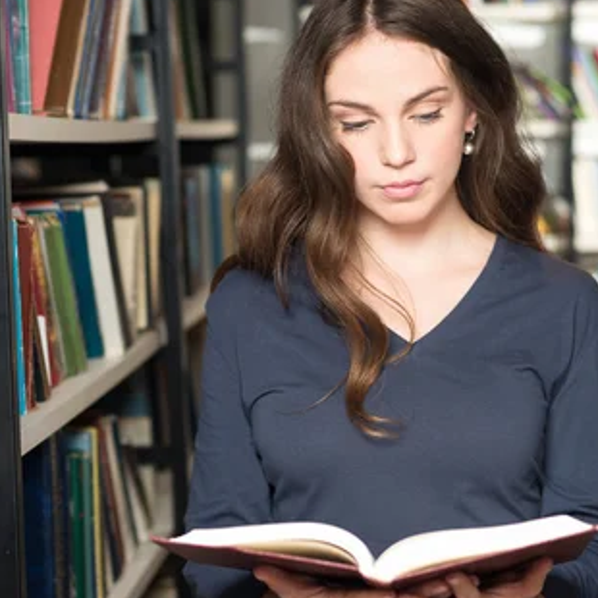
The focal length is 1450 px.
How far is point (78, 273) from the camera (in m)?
2.29
